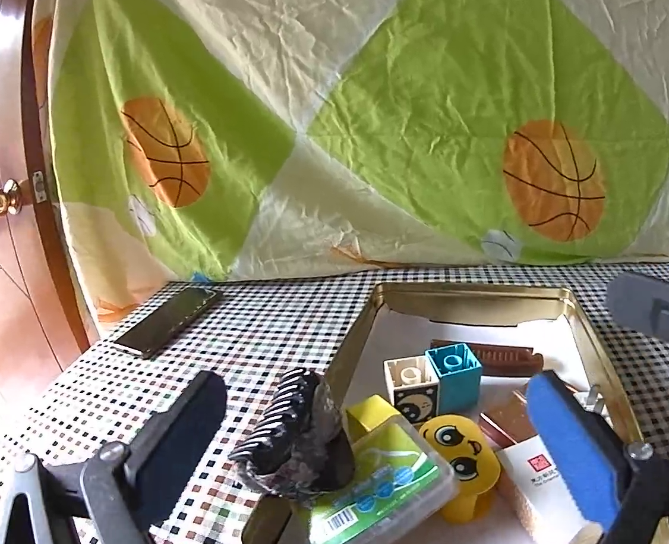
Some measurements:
Query: Camera distance of the yellow smiley toy located at (459,448)?
A: 0.535 m
B: 0.253 m
C: 0.368 m
D: 0.174 m
Result: D
Query: What distance separates the dark phone located at (168,321) from the camera?
A: 0.236 m
B: 0.416 m
C: 0.134 m
Result: B
Query: Could you tell me how far apart the brown comb located at (504,357) and the teal block located at (454,377) really are?
A: 0.027 m
B: 0.050 m
C: 0.093 m
Result: B
Query: Give me the range from the camera to the teal block located at (454,377).
A: 0.132 m
B: 0.078 m
C: 0.224 m
D: 0.046 m
Result: C
Query: Which sits further from the lens, the gold tin tray located at (361,332) or the white carton located at (539,493)?
A: the white carton
B: the gold tin tray
Result: B
Query: what depth is the surface at (631,35) at
A: 0.129 m
B: 0.416 m
C: 0.190 m
D: 0.282 m
Result: D
Query: So how far is the face block located at (413,389) from the surface at (409,515)?
A: 0.163 m
B: 0.095 m
Result: B
Query: Quick one: depth of the face block located at (413,389)?
A: 0.149 m
B: 0.468 m
C: 0.319 m
D: 0.218 m
Result: D
